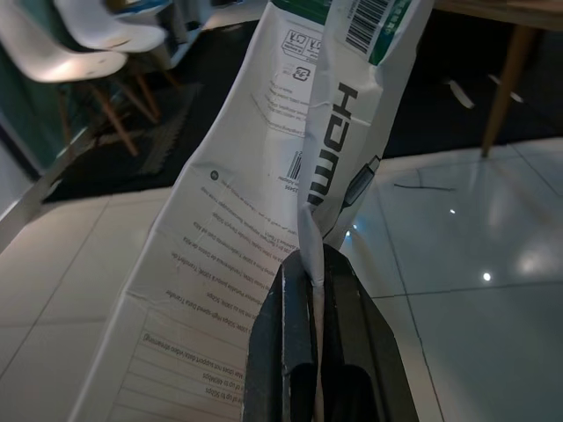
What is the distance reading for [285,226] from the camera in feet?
0.413

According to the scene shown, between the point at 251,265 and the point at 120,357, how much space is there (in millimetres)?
45

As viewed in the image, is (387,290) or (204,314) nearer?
(204,314)

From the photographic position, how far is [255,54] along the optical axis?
0.150 m

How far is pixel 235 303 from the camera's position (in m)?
0.109

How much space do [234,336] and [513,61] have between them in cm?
113.6

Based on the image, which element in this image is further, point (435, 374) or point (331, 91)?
point (435, 374)

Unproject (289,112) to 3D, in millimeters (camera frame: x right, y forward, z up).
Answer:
(3, 144, 38)

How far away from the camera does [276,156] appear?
13.6 centimetres

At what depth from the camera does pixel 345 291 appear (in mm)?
76

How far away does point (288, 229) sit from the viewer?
12.6 cm

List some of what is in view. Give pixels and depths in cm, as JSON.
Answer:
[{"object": "white package", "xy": [264, 220], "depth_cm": 12.4}]

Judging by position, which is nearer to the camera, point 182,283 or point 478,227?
point 182,283

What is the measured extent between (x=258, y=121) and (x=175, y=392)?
95mm

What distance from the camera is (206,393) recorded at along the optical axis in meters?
0.095

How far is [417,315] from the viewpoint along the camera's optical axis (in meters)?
0.839

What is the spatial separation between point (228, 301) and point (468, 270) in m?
0.937

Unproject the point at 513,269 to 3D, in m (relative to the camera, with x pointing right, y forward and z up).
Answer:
(0.575, 0.883, -0.157)
